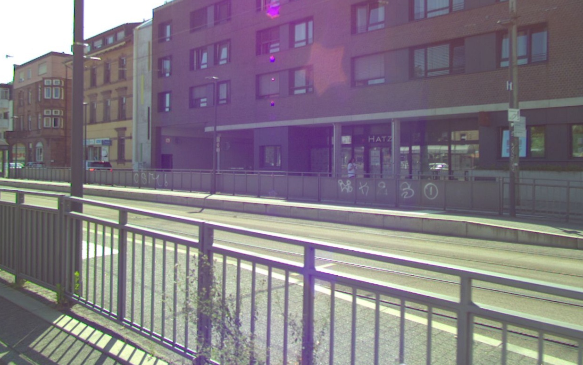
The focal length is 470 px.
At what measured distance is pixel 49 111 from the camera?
5488 centimetres

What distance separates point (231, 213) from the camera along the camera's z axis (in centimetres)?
1481

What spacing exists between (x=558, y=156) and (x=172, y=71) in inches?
1120

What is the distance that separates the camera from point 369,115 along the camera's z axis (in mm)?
25390

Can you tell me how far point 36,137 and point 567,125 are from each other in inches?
2291

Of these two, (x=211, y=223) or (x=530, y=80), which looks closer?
(x=211, y=223)

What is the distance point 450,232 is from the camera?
10564mm

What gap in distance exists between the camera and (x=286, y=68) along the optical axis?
2924 centimetres

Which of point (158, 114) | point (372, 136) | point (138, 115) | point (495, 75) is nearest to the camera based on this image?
point (495, 75)

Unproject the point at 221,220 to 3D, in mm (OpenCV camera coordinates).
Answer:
(-1918, 1005, 12908)

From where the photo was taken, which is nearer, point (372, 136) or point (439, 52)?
point (439, 52)

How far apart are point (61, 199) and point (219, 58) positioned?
59.1 ft

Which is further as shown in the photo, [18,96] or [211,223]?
[18,96]

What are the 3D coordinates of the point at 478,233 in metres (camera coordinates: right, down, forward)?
(3.86, 1.00, 10.05)

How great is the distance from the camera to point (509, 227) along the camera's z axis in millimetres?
9672

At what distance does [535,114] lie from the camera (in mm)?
20180

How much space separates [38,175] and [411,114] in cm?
2522

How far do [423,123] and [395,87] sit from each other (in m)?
2.68

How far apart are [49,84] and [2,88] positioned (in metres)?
14.2

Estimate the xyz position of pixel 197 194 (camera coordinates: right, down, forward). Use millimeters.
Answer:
(-3910, 482, 19381)

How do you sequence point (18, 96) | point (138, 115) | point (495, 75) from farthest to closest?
point (18, 96), point (138, 115), point (495, 75)

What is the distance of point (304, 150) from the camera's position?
101 feet

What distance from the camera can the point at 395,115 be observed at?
24.4m
